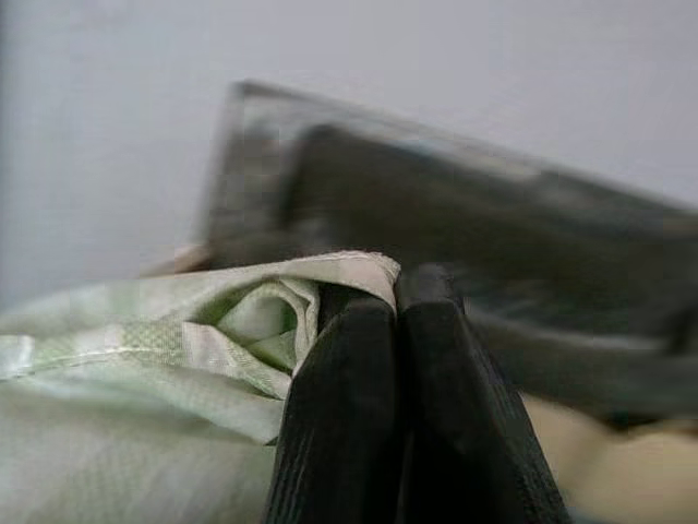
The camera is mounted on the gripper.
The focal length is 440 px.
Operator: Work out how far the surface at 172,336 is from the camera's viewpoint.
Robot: Approximately 90 mm.
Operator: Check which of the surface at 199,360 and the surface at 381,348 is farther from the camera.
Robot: The surface at 199,360.
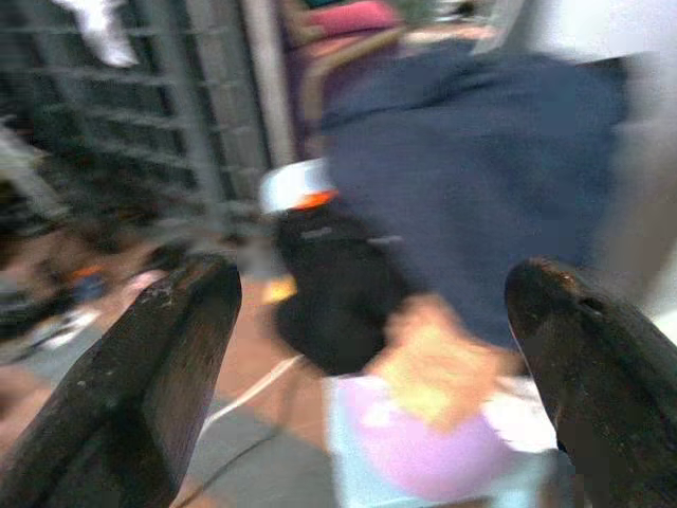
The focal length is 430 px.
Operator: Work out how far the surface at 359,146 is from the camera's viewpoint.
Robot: Approximately 325 mm.
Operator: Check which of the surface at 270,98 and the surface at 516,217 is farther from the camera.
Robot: The surface at 270,98.
